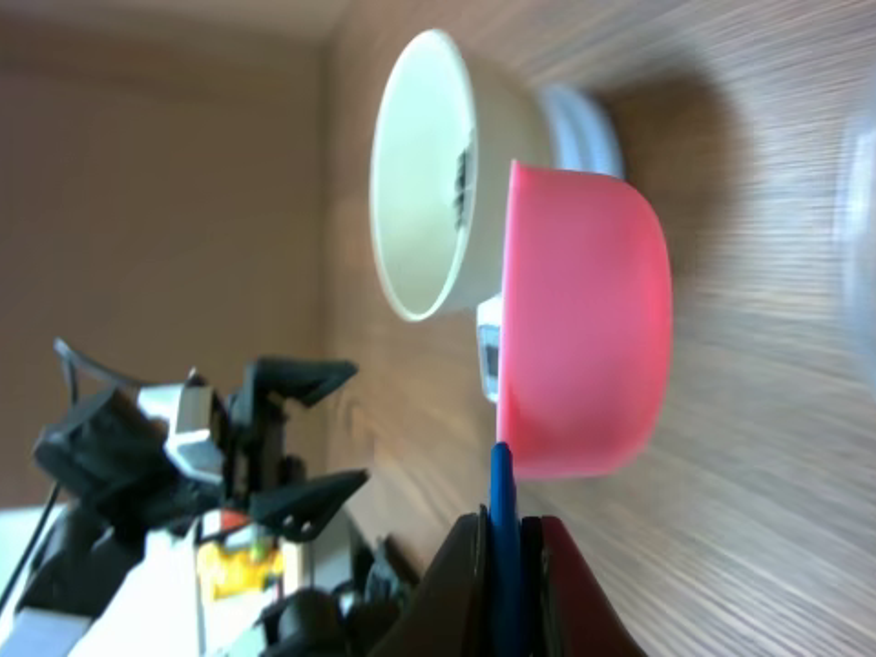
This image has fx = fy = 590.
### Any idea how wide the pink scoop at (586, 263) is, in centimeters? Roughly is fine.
It's about 4 cm across.

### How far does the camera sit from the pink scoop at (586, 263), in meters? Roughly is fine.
That's 0.12 m.

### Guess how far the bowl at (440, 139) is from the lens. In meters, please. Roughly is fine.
0.43 m, roughly.

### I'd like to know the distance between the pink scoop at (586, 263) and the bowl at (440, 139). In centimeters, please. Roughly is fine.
Around 34 cm, point to point.

